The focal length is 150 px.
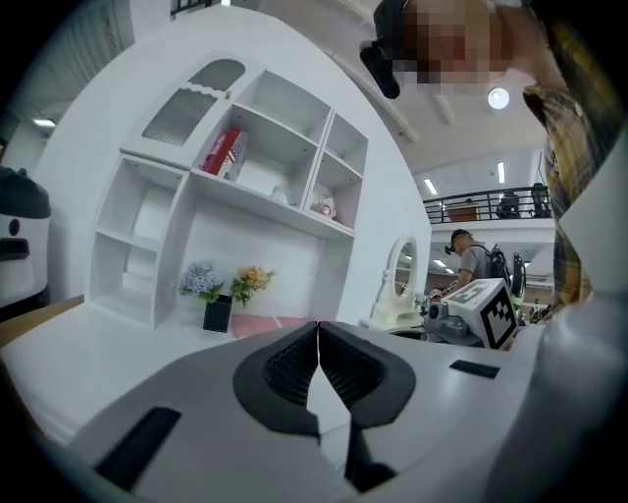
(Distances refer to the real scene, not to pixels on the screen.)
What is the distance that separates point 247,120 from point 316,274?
0.830 metres

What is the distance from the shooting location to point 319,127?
2.111 ft

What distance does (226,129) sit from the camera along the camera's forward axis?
0.443 meters

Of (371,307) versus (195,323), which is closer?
(195,323)

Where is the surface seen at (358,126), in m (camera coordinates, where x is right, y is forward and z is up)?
(0.388, 1.063, 1.088)

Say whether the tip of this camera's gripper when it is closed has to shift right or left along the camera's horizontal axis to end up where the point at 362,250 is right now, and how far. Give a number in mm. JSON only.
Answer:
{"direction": "right", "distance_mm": 349}

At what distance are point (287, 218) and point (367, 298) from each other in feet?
2.979

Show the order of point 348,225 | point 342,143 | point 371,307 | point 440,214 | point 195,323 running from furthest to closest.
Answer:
point 440,214 → point 371,307 → point 342,143 → point 348,225 → point 195,323

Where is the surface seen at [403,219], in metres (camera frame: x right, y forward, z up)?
(0.957, 1.441, 0.318)

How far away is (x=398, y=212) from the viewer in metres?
1.376

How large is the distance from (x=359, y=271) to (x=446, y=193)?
5.157 meters

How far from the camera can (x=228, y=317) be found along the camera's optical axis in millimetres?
460

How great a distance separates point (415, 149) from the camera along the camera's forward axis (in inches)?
144.91

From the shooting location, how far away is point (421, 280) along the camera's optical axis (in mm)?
1785

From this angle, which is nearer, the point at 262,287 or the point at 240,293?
the point at 240,293

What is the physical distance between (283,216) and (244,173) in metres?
0.304

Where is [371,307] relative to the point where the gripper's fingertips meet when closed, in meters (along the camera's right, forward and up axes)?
(0.474, 1.061, -0.441)

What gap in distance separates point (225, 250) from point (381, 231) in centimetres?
115.2

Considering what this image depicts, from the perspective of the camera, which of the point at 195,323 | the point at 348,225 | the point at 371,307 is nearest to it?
the point at 195,323

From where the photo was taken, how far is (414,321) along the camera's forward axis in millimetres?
1204

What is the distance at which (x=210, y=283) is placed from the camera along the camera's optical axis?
33.6cm

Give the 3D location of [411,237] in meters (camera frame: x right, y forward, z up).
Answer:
(1.003, 1.375, 0.123)

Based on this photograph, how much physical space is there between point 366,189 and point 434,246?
158.97 inches

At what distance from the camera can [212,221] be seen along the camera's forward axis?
0.582 m

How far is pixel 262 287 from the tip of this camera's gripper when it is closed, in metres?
0.521

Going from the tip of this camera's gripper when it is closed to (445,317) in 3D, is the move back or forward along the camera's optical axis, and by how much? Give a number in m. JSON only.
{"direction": "forward", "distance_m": 0.025}

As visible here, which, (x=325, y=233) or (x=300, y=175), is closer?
(x=300, y=175)
